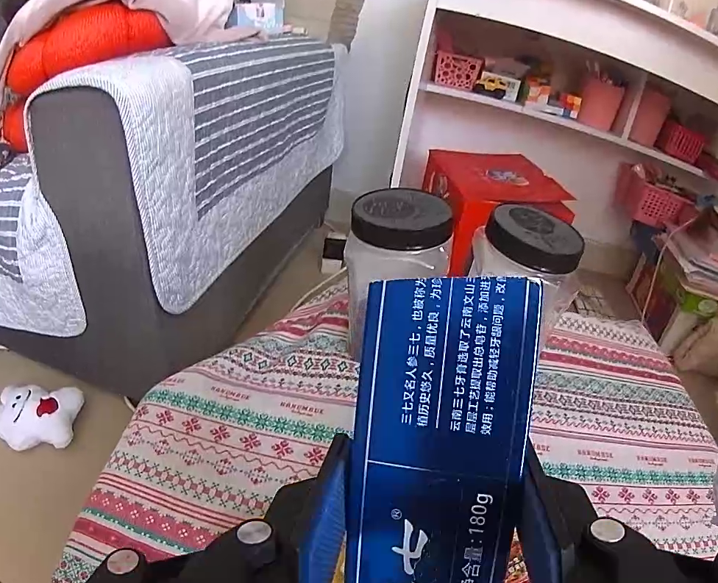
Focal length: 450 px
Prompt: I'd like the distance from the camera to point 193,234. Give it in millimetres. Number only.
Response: 566

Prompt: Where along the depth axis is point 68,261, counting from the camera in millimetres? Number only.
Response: 517

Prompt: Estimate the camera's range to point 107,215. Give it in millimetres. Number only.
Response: 460

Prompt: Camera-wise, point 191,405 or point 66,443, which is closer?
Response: point 191,405

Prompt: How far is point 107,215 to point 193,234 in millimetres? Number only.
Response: 131

